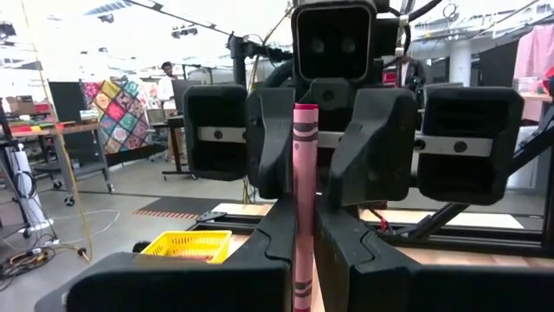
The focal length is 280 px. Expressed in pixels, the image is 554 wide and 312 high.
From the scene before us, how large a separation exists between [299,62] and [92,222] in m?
3.539

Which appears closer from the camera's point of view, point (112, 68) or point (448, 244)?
point (448, 244)

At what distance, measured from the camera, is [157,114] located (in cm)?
469.7

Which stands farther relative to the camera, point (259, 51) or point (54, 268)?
point (54, 268)

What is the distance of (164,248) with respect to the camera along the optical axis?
574mm

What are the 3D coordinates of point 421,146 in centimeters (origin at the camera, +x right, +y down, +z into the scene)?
(7.8, -0.6, 15.4)

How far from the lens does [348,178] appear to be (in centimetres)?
9.9

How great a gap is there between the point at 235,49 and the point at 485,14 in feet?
14.398

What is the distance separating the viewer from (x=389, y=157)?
0.142 meters

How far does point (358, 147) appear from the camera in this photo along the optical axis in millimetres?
112

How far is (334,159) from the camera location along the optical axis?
0.333 feet

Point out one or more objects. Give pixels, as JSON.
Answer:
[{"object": "pink crayon", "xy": [305, 208]}]

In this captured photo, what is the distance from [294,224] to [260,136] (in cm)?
8.1

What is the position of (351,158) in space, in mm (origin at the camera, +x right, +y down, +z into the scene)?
(27, 0, 103)

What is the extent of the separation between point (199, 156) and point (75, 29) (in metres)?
5.624

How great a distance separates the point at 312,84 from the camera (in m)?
0.169

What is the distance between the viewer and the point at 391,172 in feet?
0.473

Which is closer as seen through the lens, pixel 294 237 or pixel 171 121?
pixel 294 237
